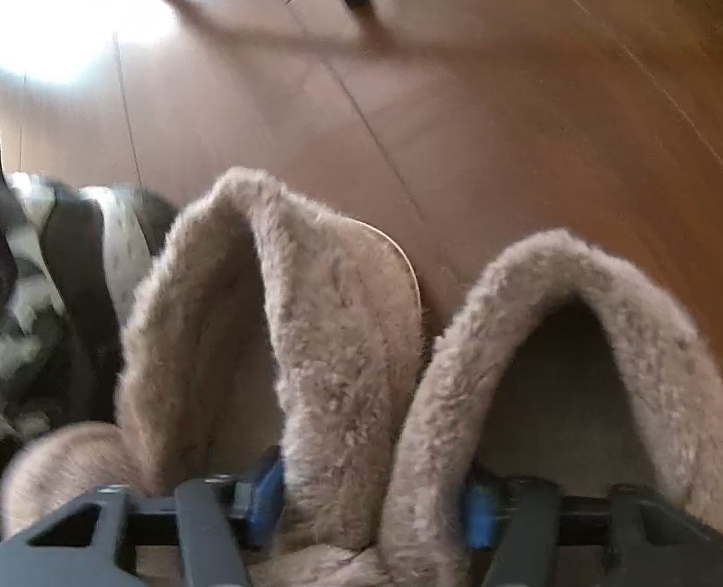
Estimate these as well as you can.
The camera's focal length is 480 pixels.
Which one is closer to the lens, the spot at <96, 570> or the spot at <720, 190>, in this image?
spot at <96, 570>
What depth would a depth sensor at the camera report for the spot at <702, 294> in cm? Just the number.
18.4
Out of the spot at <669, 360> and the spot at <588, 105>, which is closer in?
spot at <669, 360>
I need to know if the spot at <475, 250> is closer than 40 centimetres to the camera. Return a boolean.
True
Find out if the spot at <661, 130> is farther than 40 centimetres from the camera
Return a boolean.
False
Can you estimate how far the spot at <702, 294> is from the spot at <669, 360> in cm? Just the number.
13.3
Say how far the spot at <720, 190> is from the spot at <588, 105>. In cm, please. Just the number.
7.8
